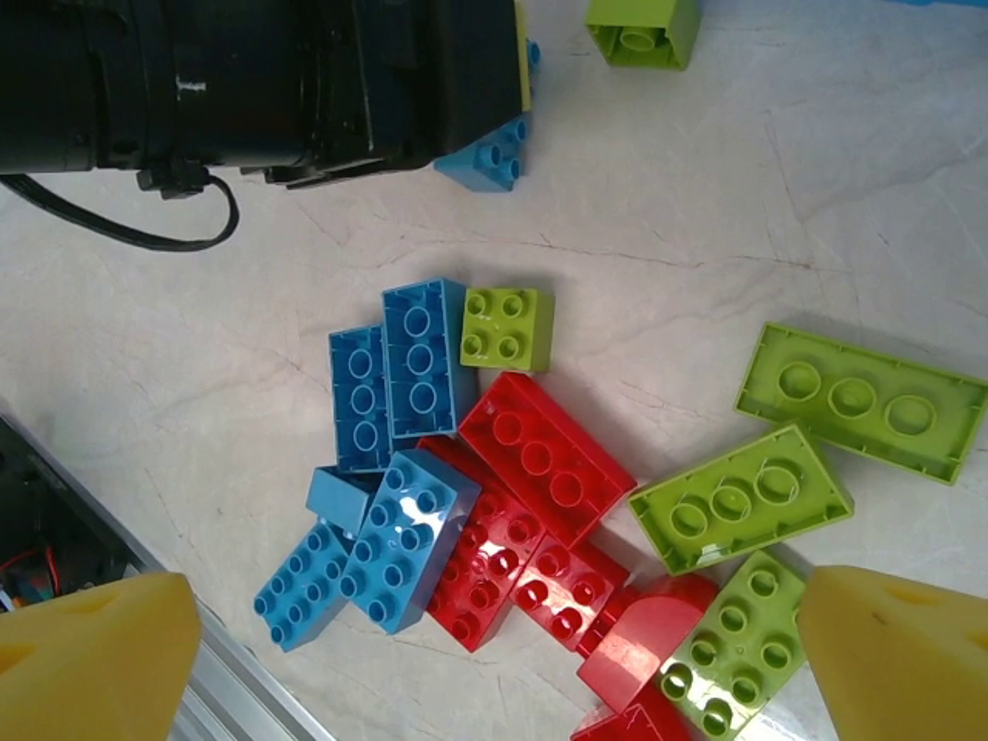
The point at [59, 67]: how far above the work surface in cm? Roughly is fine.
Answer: Its height is 16 centimetres.
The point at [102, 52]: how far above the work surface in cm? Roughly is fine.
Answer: It's 16 centimetres up.
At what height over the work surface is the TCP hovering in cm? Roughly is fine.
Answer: The tips are 15 centimetres up.
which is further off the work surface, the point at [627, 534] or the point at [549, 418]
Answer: It's the point at [549, 418].
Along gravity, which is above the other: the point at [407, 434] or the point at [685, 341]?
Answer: The point at [407, 434] is higher.
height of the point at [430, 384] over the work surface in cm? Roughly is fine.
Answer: It's 2 centimetres up.
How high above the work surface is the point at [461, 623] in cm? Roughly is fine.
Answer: It's 2 centimetres up.
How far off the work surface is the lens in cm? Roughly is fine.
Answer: It's 23 centimetres up.
